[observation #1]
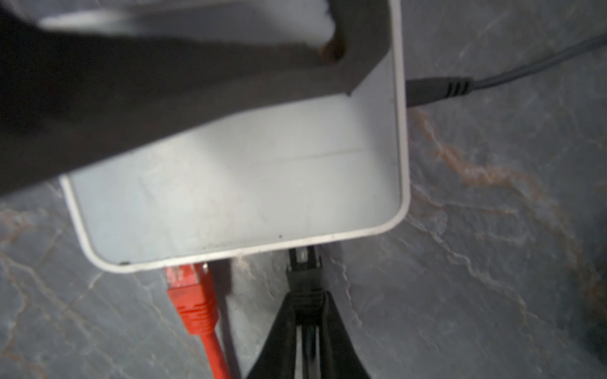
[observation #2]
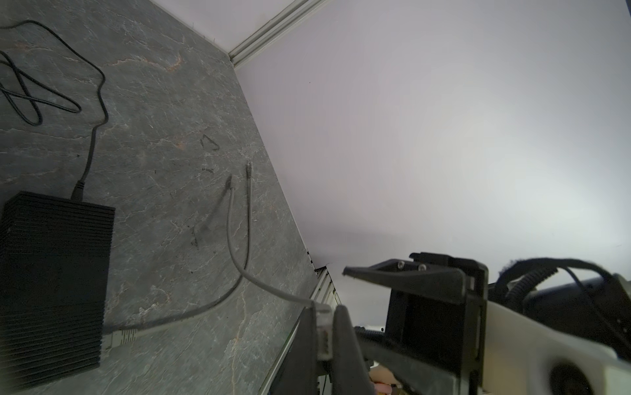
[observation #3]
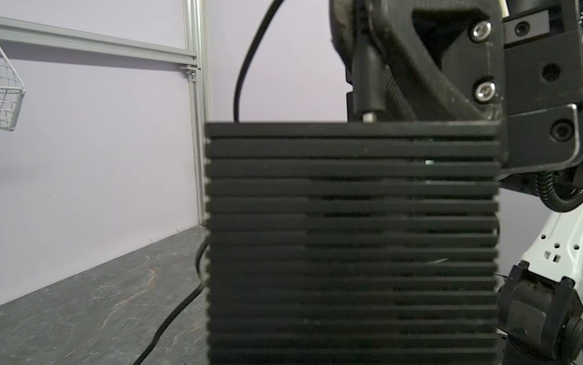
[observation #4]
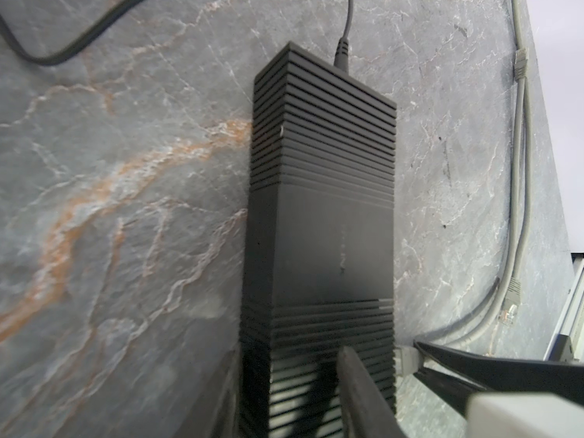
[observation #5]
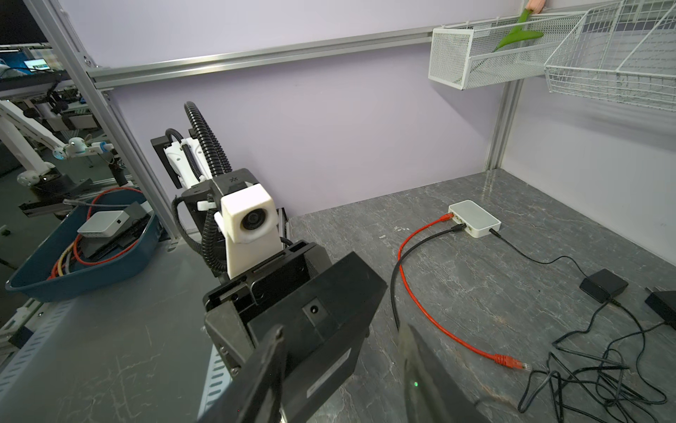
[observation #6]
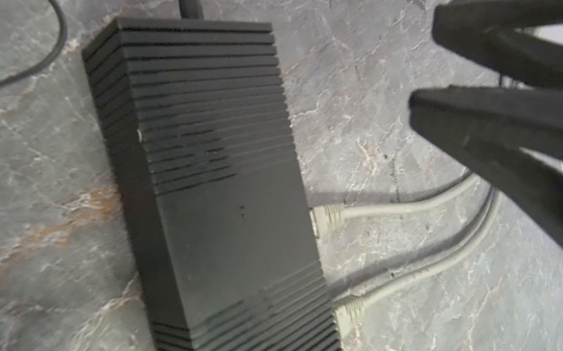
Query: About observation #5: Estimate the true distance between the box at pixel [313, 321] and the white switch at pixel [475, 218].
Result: 571 mm
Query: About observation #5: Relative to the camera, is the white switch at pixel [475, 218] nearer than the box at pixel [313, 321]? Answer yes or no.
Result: No.
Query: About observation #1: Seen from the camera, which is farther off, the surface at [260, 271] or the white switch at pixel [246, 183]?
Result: The surface at [260, 271] is further.
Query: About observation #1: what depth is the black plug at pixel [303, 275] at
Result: Its depth is about 81 mm.
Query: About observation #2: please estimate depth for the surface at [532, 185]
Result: It's 596 mm away.
